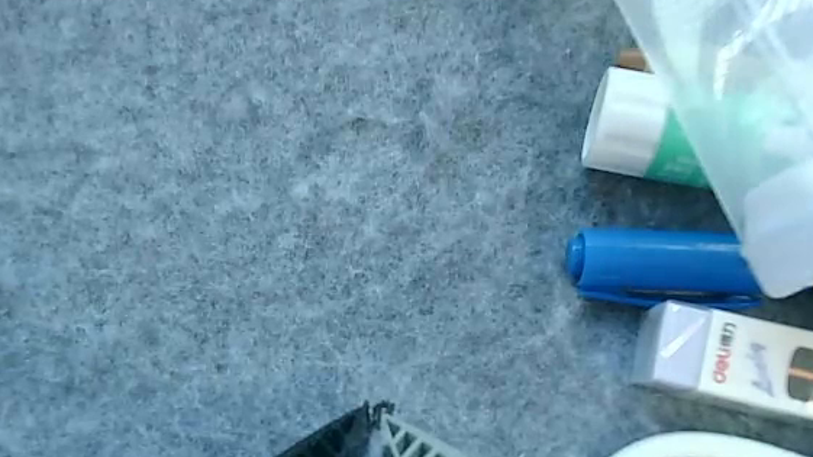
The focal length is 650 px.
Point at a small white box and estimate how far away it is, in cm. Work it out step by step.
Location: (754, 372)
Edge pixels: (739, 405), (759, 320)
Span in the image = sqrt((759 - 739)^2 + (405 - 320)^2) = 87 px
Physical span: about 1.6 cm
Depth = focal length * physical span / span in the image = 650 * 1.6 / 87 = 12.0 cm
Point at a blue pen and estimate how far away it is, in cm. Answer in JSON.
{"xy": [663, 266], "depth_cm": 13.0}
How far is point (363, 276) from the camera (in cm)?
13.9
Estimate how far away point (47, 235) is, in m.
0.143
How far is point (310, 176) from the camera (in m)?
0.143
